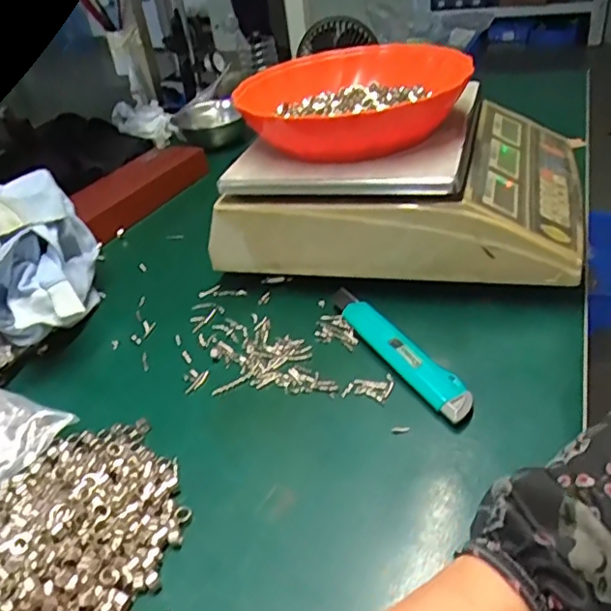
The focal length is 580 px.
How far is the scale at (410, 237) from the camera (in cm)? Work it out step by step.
Edges: (218, 180), (584, 197)
Physical span ≈ 37.6 cm
Span in the image = √((584 − 218)² + (197 − 180)²) = 366 px
Distance from the camera = focal length × physical span ÷ span in the image = 580 × 37.6 ÷ 366 = 59.6 cm
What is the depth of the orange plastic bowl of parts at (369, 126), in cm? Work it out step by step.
Edges: (234, 108), (473, 72)
Physical span ≈ 21.7 cm
Span in the image = √((473 − 234)² + (108 − 72)²) = 242 px
Distance from the camera = focal length × physical span ÷ span in the image = 580 × 21.7 ÷ 242 = 52.0 cm
